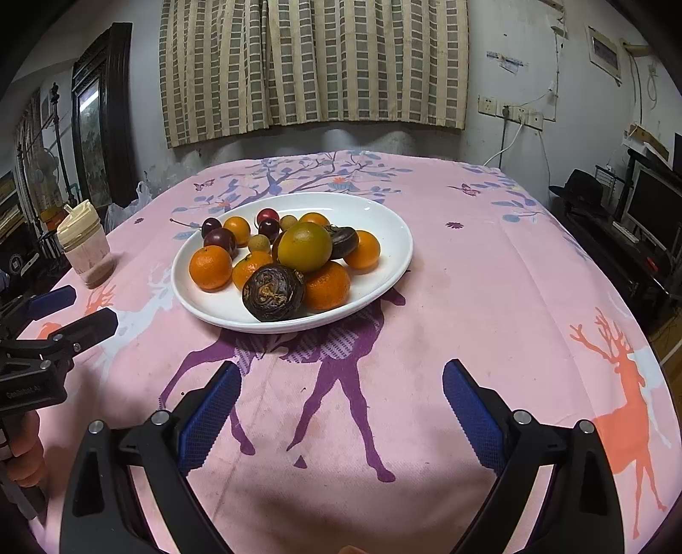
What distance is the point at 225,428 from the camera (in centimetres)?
14.4

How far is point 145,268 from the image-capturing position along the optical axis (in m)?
0.293

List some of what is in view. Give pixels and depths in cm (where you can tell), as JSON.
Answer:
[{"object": "white oval plate", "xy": [384, 222], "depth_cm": 30.4}, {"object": "cream cap", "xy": [78, 221]}]

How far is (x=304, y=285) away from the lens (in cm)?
20.1

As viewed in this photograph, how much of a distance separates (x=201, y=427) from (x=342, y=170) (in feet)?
1.875

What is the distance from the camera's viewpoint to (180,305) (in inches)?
9.28

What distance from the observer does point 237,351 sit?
194mm

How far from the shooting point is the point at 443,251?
288 mm

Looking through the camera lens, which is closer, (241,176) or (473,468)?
(473,468)

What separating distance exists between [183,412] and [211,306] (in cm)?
17.2

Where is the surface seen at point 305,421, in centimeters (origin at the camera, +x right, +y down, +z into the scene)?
(-2.4, 8.3, 15.2)

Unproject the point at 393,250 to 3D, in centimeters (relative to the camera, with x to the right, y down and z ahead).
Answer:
(5.3, -4.2, 26.9)

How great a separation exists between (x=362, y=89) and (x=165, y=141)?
1116 millimetres

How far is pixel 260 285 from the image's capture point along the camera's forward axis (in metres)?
0.174

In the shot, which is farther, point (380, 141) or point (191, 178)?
point (380, 141)

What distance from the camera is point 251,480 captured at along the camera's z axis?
118 millimetres

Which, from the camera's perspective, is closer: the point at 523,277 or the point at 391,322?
the point at 391,322

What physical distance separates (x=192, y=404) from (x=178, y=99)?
1502 millimetres
